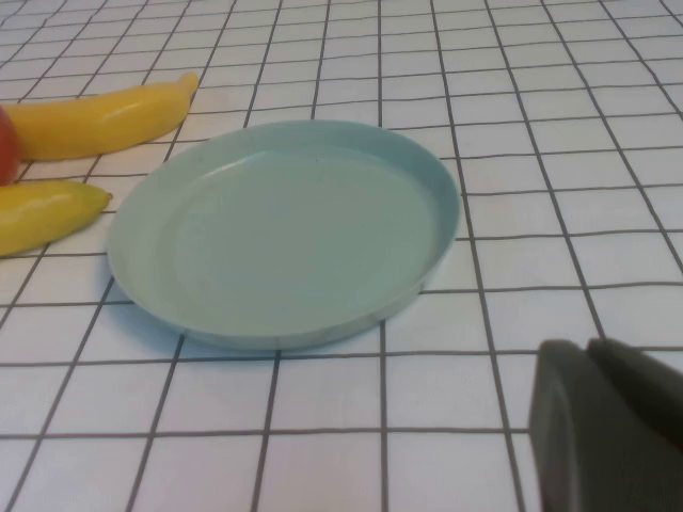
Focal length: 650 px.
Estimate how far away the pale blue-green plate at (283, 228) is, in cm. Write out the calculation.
True size ≈ 18.8 cm
Edge pixels: (108, 235), (456, 235)
Size in the image = 456 − 108 = 348 px
Distance from the camera = focal length × true size ÷ size in the image = 650 × 18.8 ÷ 348 = 35.1 cm
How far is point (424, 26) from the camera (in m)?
0.590
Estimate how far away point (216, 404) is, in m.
0.286
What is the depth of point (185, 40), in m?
0.619
